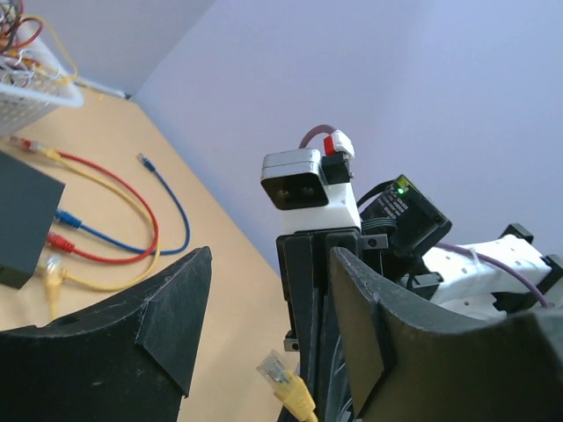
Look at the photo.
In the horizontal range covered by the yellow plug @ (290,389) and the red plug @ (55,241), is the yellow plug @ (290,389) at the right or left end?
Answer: Right.
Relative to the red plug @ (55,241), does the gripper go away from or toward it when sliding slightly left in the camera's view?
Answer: Toward.
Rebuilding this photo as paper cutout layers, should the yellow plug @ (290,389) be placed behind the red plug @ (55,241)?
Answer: No.
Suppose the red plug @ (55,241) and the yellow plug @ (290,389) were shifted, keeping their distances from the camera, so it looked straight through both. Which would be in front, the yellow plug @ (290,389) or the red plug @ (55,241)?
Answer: The yellow plug.
